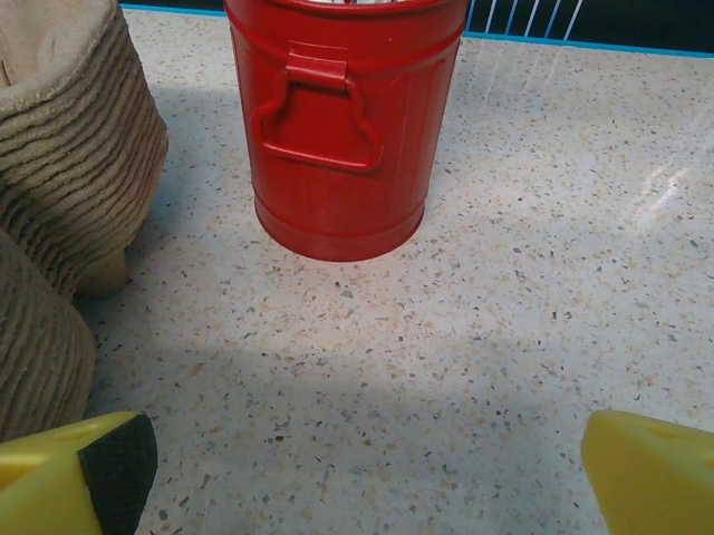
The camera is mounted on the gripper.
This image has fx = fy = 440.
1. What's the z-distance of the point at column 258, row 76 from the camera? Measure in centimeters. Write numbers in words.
Fourteen centimetres.
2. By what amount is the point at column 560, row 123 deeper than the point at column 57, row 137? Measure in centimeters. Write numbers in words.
Eighteen centimetres.
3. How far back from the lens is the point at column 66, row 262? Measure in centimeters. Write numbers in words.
Fourteen centimetres.
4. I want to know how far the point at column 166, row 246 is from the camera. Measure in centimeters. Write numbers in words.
Twenty-one centimetres.
